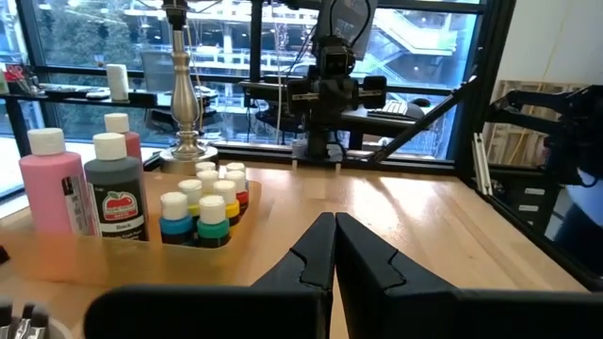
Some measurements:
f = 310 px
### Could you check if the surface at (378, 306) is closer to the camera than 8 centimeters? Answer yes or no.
yes

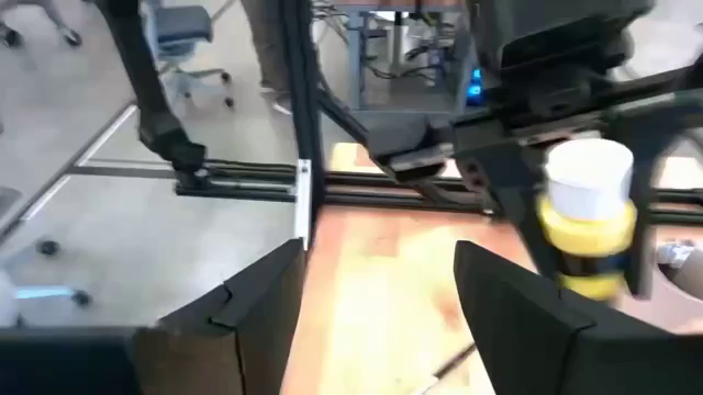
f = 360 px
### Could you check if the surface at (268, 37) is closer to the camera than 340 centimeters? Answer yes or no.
yes

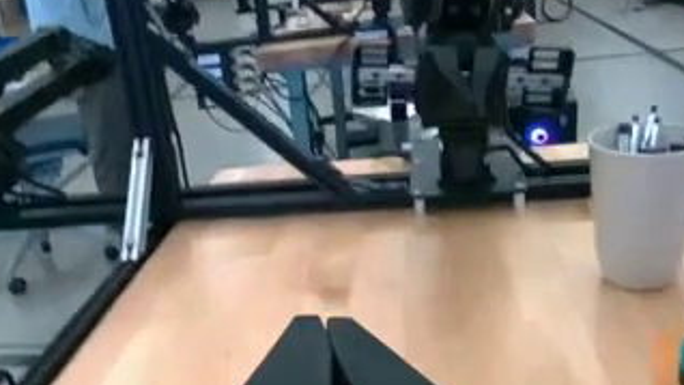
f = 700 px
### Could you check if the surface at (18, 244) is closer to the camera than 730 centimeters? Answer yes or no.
yes

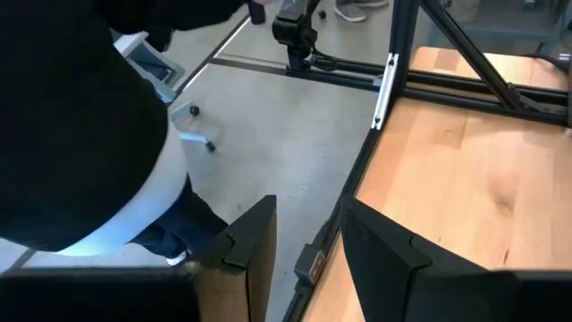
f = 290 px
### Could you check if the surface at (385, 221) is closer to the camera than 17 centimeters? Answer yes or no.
yes

